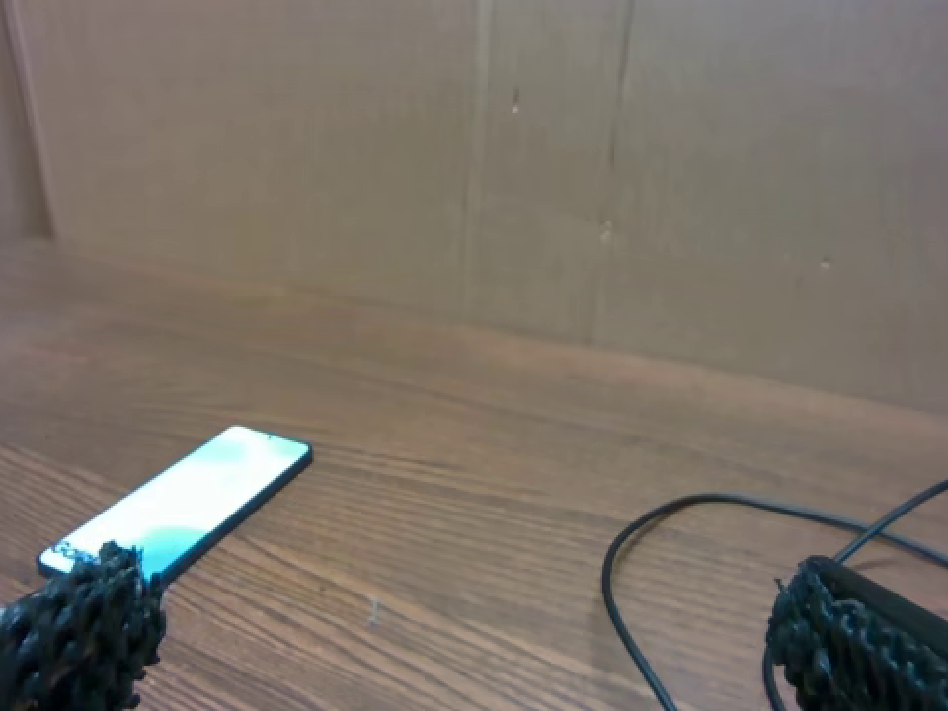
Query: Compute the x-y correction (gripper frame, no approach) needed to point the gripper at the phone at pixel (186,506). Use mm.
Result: 182 millimeters left / 176 millimeters down
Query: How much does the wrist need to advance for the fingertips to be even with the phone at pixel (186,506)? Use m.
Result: 0.242 meters
